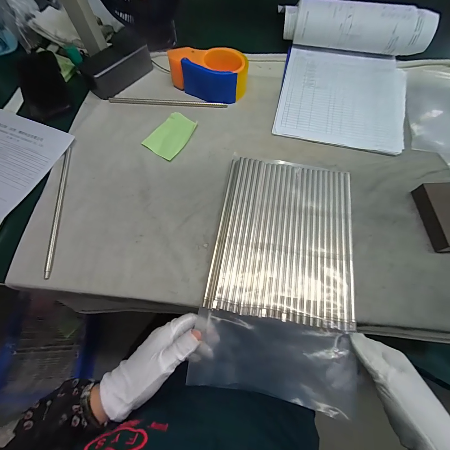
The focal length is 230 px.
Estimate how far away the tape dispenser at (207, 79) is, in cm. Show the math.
Opposite edges: (170, 71), (248, 71)
True span ≈ 14.4 cm
Span in pixels = 248 - 170 = 78 px
Distance = focal length × true span / span in pixels = 230 × 14.4 / 78 = 42.5 cm
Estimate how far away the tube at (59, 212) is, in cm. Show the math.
Opposite edges: (69, 146), (46, 280)
True span ≈ 20.7 cm
Span in pixels = √((69 - 46)² + (280 - 146)²) = 136 px
Distance = focal length × true span / span in pixels = 230 × 20.7 / 136 = 35.0 cm
